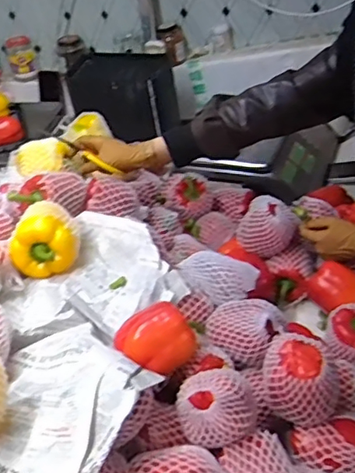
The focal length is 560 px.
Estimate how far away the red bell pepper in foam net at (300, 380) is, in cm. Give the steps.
Edges: (300, 335), (300, 426)
True size ≈ 12.0 cm
Apparent size = 426 − 335 = 91 px
Distance from the camera = focal length × true size ÷ apparent size = 560 × 12.0 ÷ 91 = 73.8 cm
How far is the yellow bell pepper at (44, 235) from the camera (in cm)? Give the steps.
Edges: (44, 200), (44, 278)
True size ≈ 11.6 cm
Apparent size = 278 − 200 = 78 px
Distance from the camera = focal length × true size ÷ apparent size = 560 × 11.6 ÷ 78 = 83.3 cm
